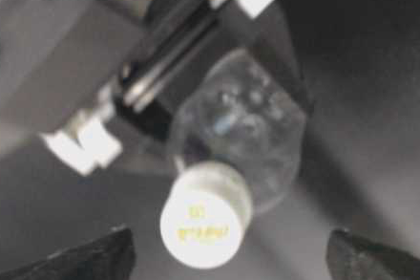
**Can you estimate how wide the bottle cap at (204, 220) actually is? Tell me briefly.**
The real-world width of the bottle cap at (204, 220) is close to 31 millimeters.

